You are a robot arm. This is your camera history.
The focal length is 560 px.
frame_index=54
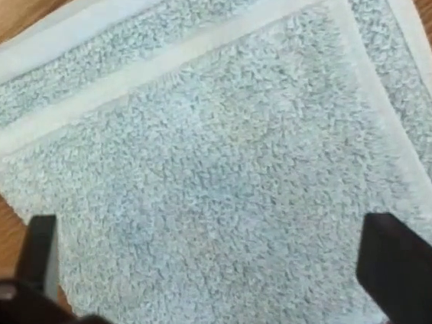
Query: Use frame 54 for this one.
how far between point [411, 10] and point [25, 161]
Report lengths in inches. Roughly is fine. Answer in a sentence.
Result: The estimated distance from point [25, 161] to point [411, 10] is 7 inches.
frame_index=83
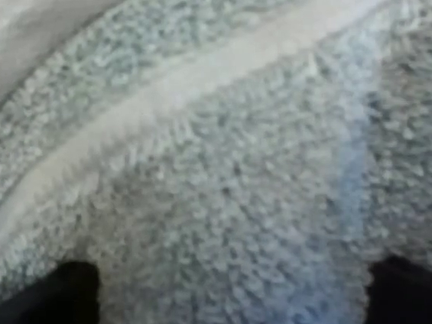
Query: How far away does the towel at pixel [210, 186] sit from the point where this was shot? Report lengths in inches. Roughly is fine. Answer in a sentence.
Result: The towel at pixel [210, 186] is at a depth of 5 inches.
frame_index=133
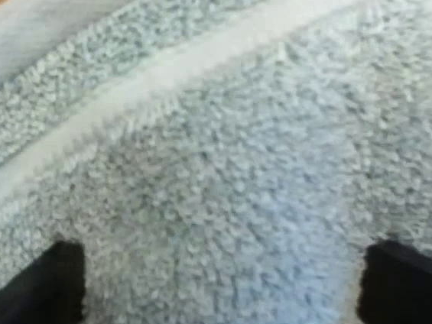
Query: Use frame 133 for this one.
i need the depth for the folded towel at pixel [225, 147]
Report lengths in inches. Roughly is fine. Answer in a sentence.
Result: The distance between the camera and the folded towel at pixel [225, 147] comes out to 6 inches.
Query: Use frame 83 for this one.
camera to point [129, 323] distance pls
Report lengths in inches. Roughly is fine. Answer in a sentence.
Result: Relative to the camera, point [129, 323] sits at a depth of 6 inches.
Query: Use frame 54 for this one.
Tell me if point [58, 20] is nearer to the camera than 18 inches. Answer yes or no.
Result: Yes.
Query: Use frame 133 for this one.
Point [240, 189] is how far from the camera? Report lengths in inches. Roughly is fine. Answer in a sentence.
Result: Relative to the camera, point [240, 189] sits at a depth of 6 inches.
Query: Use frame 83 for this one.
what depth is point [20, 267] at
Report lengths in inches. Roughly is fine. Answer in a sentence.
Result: From where the picture was taken, point [20, 267] is about 5 inches away.
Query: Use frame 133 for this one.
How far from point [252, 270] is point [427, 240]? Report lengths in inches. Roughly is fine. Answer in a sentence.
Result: Point [427, 240] and point [252, 270] sit about 2 inches from each other.
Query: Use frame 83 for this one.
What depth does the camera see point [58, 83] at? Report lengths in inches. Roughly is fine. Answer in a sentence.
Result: The range from the camera to point [58, 83] is 5 inches.
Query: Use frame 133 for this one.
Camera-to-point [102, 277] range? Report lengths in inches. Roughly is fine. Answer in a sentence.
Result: The depth of point [102, 277] is 6 inches.
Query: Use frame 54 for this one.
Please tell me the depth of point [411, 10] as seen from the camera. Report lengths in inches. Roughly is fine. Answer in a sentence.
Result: The camera sees point [411, 10] at a depth of 10 inches.
